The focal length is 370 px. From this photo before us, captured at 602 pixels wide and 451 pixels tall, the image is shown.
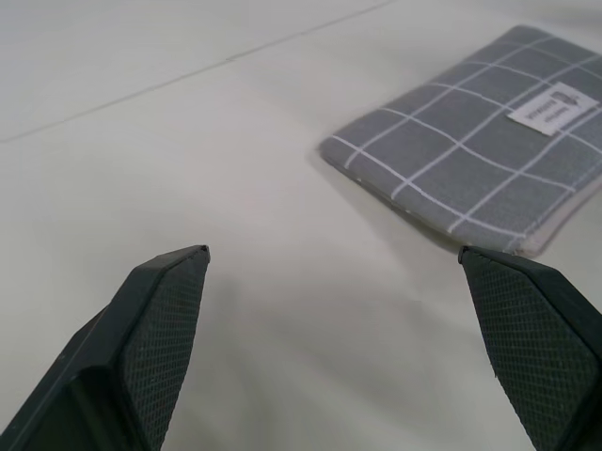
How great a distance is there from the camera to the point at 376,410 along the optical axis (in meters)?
0.109

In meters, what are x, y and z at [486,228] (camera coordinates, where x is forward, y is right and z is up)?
(0.168, 0.084, -0.001)

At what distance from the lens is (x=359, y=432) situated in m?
0.106

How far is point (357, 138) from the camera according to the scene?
0.210 metres

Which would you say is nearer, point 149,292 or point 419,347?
point 149,292

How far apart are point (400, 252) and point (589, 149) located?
0.140 m

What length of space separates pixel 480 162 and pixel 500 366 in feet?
0.474

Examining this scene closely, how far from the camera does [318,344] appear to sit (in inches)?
4.96

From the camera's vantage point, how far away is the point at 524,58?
27.7 cm

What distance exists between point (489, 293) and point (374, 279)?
6.3 cm

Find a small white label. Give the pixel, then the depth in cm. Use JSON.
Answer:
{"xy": [556, 104], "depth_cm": 23.7}

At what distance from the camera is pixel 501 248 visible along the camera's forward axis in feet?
0.528

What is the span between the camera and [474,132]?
217mm

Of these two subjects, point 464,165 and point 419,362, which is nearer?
point 419,362

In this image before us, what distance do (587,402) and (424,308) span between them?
0.078m

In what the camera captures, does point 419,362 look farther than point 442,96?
No

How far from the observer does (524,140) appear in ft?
0.698

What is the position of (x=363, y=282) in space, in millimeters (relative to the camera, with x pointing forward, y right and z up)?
(148, 25, -22)
